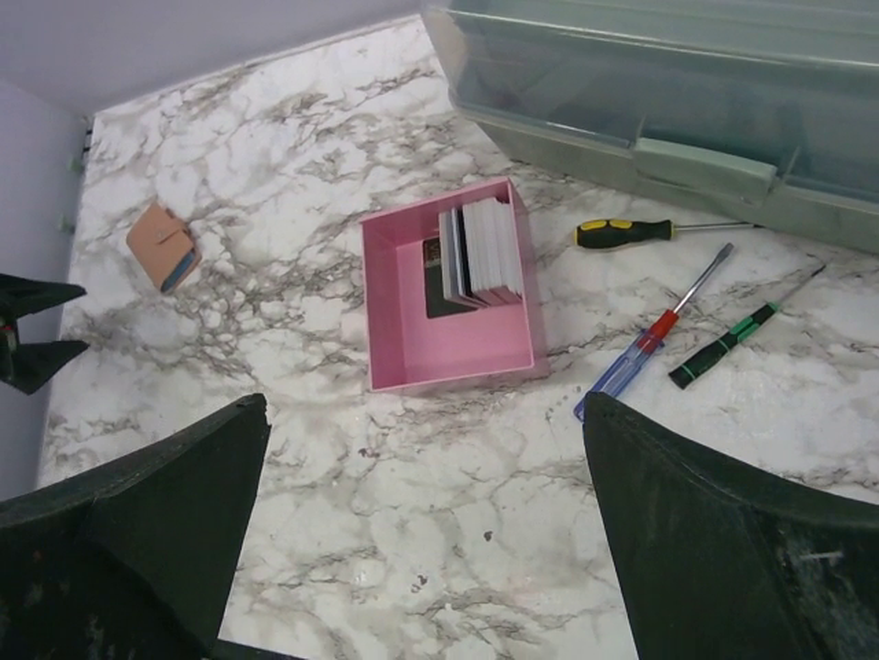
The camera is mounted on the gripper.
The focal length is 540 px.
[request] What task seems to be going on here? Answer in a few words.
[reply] Possibly sorting or tidying small items
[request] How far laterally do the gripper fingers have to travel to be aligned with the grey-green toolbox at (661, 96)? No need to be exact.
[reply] 14 cm to the right
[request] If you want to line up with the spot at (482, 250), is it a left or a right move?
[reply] Right
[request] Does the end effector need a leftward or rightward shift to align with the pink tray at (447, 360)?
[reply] Right
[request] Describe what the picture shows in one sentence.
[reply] A gripper is over a marble-patterned surface holding a pink box of cards, three screwdrivers, a small tan wallet-like item and a large translucent grey-green container.
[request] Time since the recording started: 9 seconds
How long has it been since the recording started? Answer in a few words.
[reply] 9 seconds
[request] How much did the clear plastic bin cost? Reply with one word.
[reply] Unknown
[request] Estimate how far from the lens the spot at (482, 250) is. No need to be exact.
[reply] 48 cm
